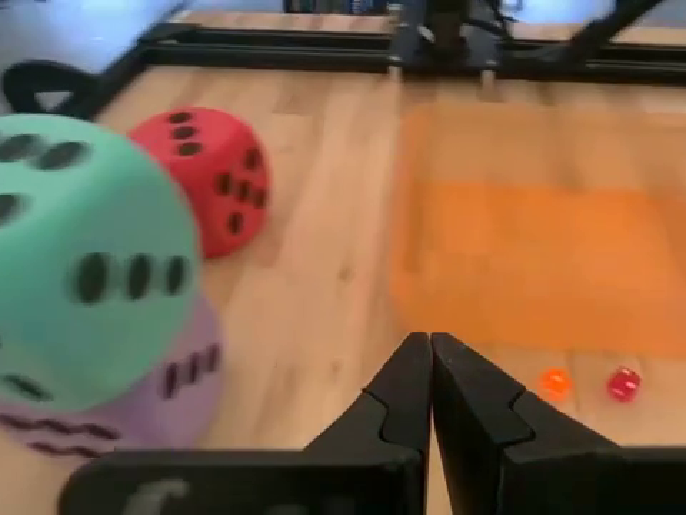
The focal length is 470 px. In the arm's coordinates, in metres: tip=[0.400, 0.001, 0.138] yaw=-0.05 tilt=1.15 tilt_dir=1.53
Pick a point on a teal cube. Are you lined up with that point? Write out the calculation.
Teal cube: at (66, 263)
Where the gripper would land if lowered straight down: below the image
Offset right in the image ~ -0.106 m
Offset up in the image ~ 0.030 m
Image right, in the arm's axes = (cos(yaw), sin(yaw)) = (cos(-0.05), sin(-0.05)) = (0.999, -0.050)
Image up, in the arm's axes = (-sin(yaw), cos(yaw)) = (0.050, 0.999)
Move = offset right * image right + offset up * image up = -0.106 * (0.999, -0.050) + 0.030 * (0.050, 0.999) = (-0.104, 0.035) m
Target = tip + move = (0.400, 0.001) + (-0.104, 0.035) = (0.296, 0.036) m
Length of the move = sqrt((-0.104)**2 + 0.035**2) = 0.110 m
Lined up (within 0.02 m)? 0.110 >= 0.02, so no
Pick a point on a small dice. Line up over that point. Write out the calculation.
Small dice: at (199, 142)
Where the gripper would land if lowered straight down: below the image
Offset right in the image ~ -0.137 m
Offset up in the image ~ 0.204 m
Image right, in the arm's axes = (cos(yaw), sin(yaw)) = (cos(-0.05), sin(-0.05)) = (0.999, -0.050)
Image up, in the arm's axes = (-sin(yaw), cos(yaw)) = (0.050, 0.999)
Move = offset right * image right + offset up * image up = -0.137 * (0.999, -0.050) + 0.204 * (0.050, 0.999) = (-0.127, 0.211) m
Target = tip + move = (0.400, 0.001) + (-0.127, 0.211) = (0.273, 0.212) m
Length of the move = sqrt((-0.127)**2 + 0.211**2) = 0.246 m
Lined up already (within 0.02 m)? 0.246 >= 0.02, so no
